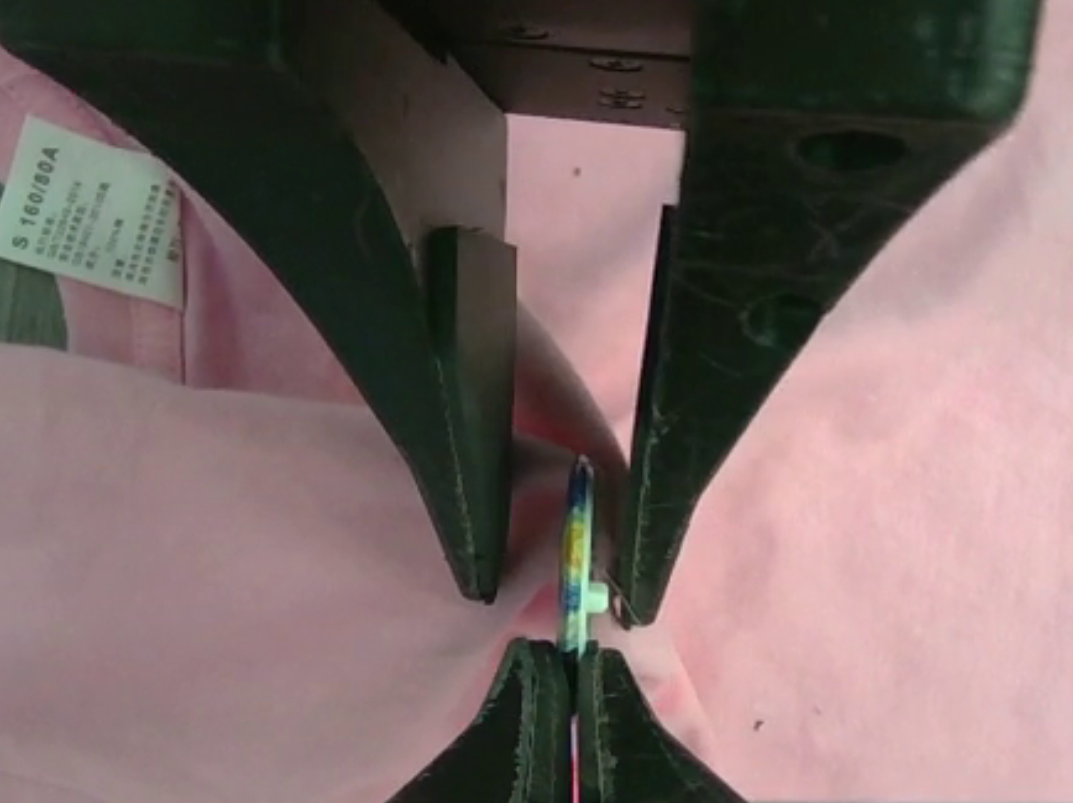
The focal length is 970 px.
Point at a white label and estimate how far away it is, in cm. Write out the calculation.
Pixel: (87, 211)
Endpoints: (8, 184), (180, 239)
Apparent size = √((180 - 8)² + (239 - 184)²) = 181 px
Real size ≈ 3.8 cm
Depth = focal length · real size / apparent size = 970 · 3.8 / 181 = 20.4 cm
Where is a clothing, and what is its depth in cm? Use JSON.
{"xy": [1039, 544], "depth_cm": 25.9}
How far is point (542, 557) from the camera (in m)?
0.192
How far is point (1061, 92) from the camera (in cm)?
27.7
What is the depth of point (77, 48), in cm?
6.8
